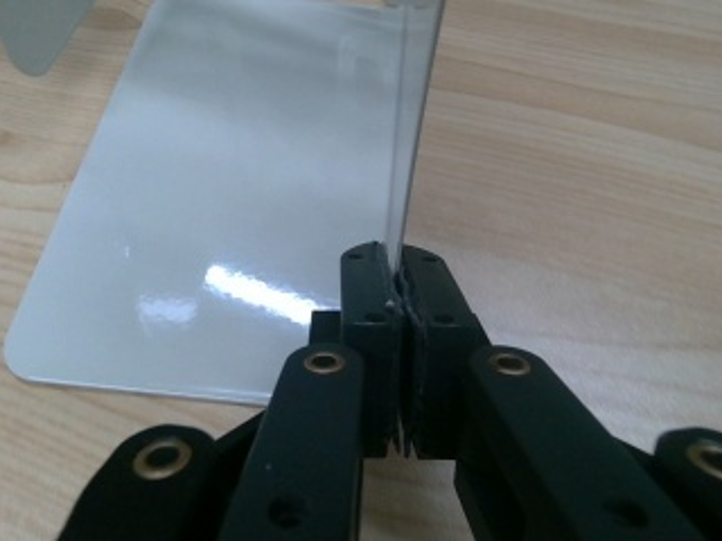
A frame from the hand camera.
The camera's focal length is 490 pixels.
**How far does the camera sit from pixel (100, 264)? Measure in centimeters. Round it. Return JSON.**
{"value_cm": 11}

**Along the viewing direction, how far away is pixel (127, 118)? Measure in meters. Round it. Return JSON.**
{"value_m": 0.14}

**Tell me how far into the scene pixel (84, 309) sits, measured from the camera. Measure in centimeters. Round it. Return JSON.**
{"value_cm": 11}

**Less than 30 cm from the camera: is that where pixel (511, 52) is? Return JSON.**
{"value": true}

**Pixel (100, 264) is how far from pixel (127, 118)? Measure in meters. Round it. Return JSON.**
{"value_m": 0.05}

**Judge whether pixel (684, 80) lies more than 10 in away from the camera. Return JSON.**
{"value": false}

